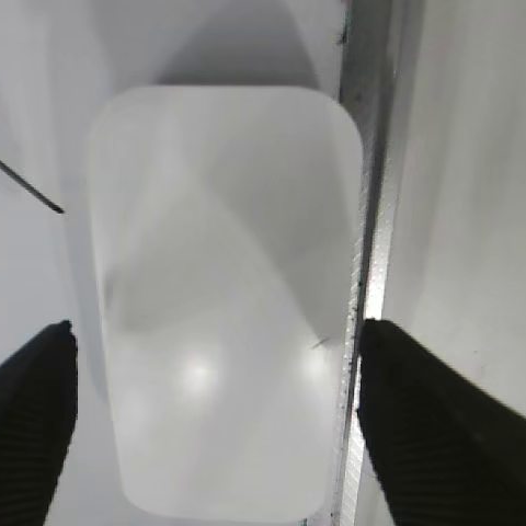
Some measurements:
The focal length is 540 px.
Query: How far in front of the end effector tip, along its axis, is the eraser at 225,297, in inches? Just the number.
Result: 0.8
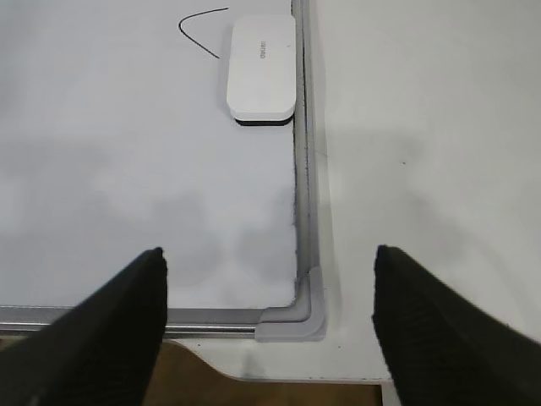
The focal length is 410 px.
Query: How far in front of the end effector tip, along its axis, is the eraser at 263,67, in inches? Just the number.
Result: 11.7
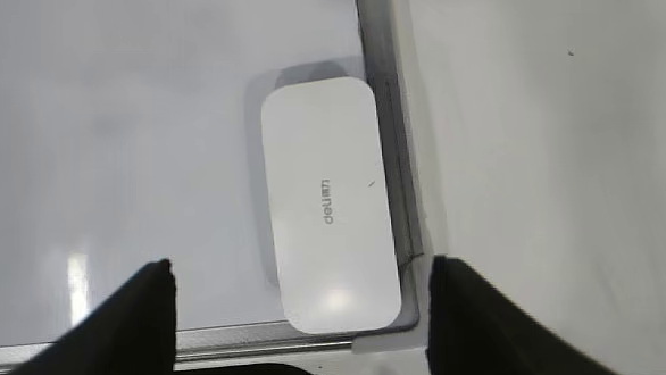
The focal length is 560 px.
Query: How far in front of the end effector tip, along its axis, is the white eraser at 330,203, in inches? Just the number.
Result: 6.0
